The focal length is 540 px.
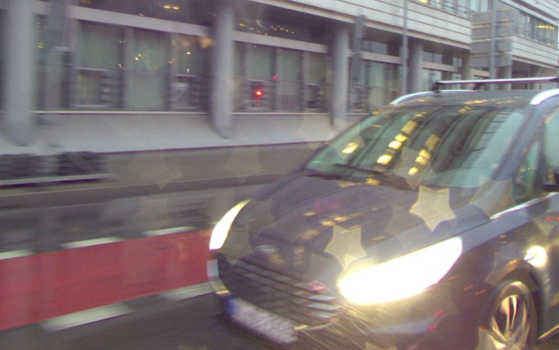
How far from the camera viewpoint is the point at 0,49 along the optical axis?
38.1ft

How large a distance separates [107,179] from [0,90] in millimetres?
3794

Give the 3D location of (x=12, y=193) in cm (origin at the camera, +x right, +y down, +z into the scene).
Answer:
(-423, 28, 839)

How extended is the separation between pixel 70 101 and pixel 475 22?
1665 cm

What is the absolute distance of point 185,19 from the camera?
49.7 feet

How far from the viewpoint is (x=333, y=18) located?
18925mm

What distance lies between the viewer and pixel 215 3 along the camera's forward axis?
50.2 ft

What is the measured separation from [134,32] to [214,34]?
241 centimetres

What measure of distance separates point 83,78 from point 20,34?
2439 mm

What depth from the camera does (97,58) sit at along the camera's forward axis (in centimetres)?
1345

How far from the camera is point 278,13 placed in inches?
711

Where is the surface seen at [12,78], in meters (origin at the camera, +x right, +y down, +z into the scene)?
(-5.65, -1.93, 10.95)

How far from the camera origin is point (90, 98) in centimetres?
1321

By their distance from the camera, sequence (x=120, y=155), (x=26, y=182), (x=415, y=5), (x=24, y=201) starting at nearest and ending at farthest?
(x=24, y=201), (x=26, y=182), (x=120, y=155), (x=415, y=5)

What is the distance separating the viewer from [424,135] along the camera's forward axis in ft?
17.1

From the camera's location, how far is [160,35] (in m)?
14.8

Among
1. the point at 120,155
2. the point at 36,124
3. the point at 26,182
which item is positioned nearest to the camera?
the point at 26,182

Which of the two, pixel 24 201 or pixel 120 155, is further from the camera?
pixel 120 155

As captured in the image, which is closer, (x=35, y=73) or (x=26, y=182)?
(x=26, y=182)

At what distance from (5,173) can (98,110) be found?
462 centimetres

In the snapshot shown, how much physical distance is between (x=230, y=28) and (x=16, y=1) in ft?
20.4

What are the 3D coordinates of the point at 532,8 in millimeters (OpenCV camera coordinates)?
(15566, -9920, 33650)

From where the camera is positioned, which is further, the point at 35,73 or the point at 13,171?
the point at 35,73
